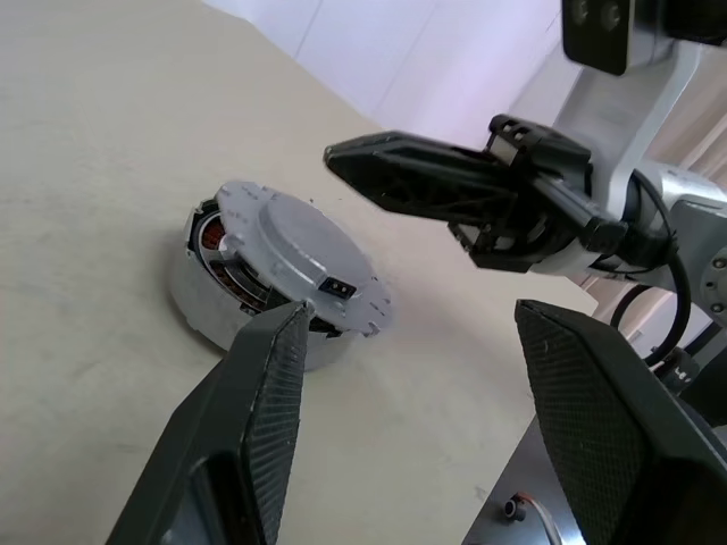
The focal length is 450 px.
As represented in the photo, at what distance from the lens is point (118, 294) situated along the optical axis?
0.176 metres

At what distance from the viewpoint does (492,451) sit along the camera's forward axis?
235mm

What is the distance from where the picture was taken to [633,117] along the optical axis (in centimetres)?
16.4

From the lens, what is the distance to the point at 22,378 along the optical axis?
13.1 cm

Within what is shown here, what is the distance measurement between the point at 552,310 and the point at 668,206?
5.99 inches

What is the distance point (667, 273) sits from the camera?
0.689 feet

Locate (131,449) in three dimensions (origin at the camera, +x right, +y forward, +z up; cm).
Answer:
(-7.0, 13.4, -5.3)

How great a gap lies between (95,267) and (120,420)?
2.84 inches

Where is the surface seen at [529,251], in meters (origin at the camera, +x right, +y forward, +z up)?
(0.070, 0.184, 0.009)

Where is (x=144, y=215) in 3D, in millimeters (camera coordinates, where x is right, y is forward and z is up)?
(-109, 221, 30)

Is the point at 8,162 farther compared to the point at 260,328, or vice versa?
the point at 8,162

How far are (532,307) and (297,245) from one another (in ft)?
0.336

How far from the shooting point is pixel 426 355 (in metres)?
0.270

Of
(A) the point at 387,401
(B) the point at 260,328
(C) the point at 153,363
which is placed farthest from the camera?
(A) the point at 387,401

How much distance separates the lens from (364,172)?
0.545 feet

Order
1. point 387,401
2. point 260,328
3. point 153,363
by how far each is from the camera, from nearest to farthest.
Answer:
point 260,328
point 153,363
point 387,401

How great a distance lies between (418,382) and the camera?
0.245m

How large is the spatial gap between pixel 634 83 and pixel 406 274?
0.663ft

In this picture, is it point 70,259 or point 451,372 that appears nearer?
point 70,259

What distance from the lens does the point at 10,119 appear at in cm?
21.8

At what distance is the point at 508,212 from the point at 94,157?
21.2cm

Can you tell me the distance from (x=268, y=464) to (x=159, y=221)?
0.618ft
